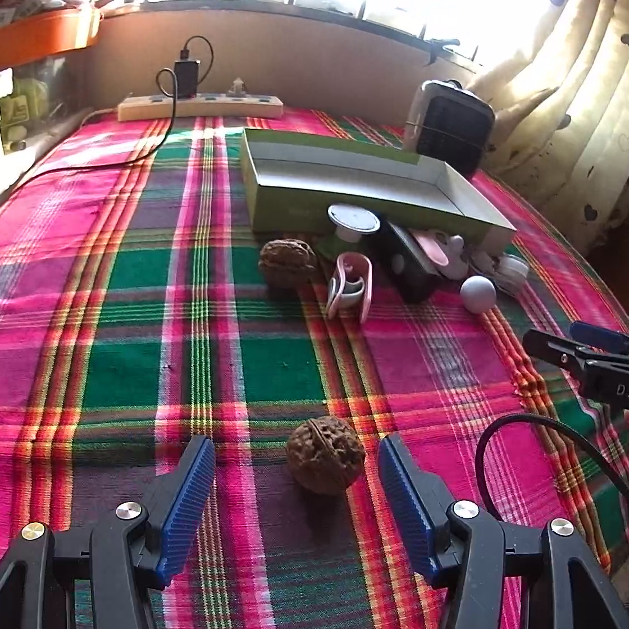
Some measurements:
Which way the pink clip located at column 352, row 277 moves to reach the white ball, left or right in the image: right.
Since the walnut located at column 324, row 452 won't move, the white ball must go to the left in the image to meet it.
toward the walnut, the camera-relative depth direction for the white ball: closer
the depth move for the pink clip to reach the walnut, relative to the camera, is closer
